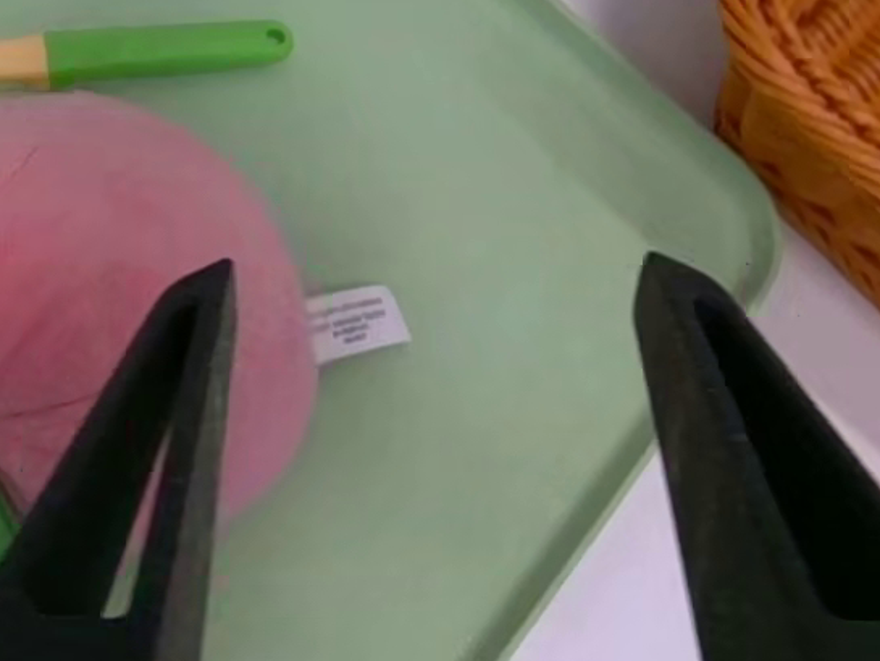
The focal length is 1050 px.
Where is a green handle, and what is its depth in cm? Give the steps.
Position in the image: (113, 52)
Opposite edges: (48, 60), (290, 35)
Size in the image = √((290 - 48)² + (60 - 35)²) = 243 px
Actual size ≈ 7.6 cm
Depth = focal length × actual size / size in the image = 1050 × 7.6 / 243 = 32.8 cm
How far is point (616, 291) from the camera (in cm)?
34.4
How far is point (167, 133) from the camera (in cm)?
25.6
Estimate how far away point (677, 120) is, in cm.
35.8
